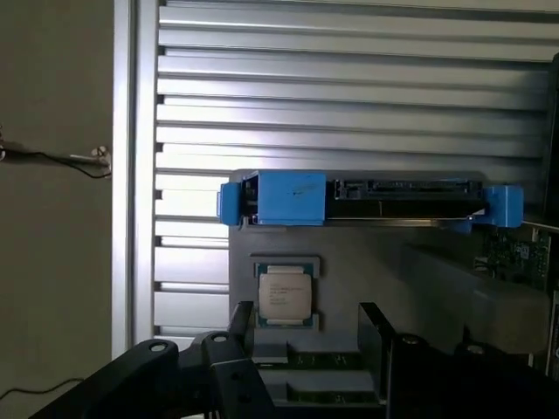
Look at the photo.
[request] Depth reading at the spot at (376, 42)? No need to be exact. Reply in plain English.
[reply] The z-distance from the camera to the spot at (376, 42) is 11 in.
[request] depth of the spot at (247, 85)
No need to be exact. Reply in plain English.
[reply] The distance between the lens and the spot at (247, 85) is 11 in.
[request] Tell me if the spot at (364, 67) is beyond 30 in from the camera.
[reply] No
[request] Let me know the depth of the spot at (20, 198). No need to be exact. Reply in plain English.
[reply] In this image, the depth of the spot at (20, 198) is roughly 43 in.
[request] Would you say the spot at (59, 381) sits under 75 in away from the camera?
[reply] Yes
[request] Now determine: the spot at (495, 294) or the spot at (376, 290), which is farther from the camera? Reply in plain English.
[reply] Between the spot at (495, 294) and the spot at (376, 290), the object deeper in the scene is the spot at (376, 290).
